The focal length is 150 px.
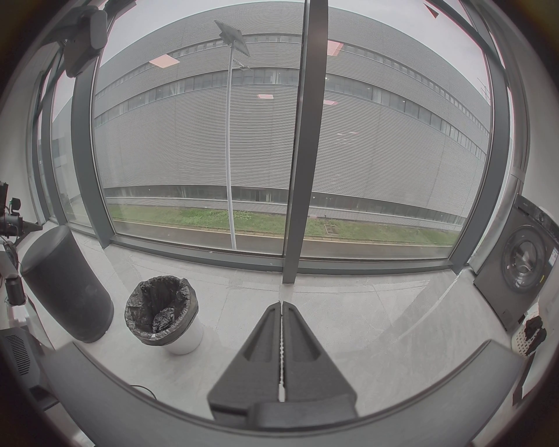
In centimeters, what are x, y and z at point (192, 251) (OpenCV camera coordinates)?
(-52.8, 16.5, 85.1)

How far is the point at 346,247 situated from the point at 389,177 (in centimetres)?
45.6

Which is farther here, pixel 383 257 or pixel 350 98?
pixel 383 257

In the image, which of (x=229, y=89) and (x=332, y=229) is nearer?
(x=229, y=89)

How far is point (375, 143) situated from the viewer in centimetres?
57.0

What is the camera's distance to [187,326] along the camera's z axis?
34.6 centimetres

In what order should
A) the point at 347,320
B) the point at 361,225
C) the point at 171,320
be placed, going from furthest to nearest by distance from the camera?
the point at 361,225 → the point at 347,320 → the point at 171,320

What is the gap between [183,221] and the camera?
81.3cm

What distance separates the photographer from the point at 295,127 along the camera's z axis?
0.563 m

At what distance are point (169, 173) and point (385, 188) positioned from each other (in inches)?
44.60

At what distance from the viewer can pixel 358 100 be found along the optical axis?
19.11 inches

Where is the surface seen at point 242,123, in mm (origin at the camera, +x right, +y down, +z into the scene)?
(-155, -439, 576)

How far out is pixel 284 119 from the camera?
0.562 metres

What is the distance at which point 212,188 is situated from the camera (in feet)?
2.364

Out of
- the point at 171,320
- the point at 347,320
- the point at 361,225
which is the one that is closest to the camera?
the point at 171,320

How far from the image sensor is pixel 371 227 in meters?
0.777

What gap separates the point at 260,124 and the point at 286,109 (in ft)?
0.430

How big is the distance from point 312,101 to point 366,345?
0.929m

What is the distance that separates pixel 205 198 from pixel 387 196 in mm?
955

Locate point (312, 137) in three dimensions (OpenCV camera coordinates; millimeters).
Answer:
(110, -281, 444)

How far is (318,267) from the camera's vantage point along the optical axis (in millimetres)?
823

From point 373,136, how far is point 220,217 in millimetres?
855

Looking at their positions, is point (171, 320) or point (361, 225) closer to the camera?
point (171, 320)
